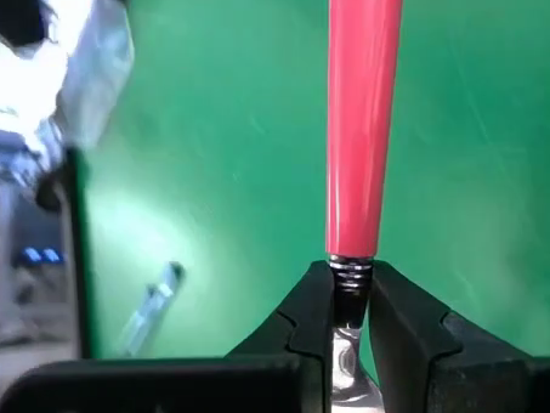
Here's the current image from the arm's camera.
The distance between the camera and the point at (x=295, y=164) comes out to 10 in.
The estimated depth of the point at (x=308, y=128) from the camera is 10 in.
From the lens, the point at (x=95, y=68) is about 20 in away.
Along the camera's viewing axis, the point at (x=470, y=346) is 2 in out.
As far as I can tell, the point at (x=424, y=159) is 7 in from the camera.
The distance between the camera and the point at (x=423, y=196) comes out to 7 in.
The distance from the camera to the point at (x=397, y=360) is 3 in.
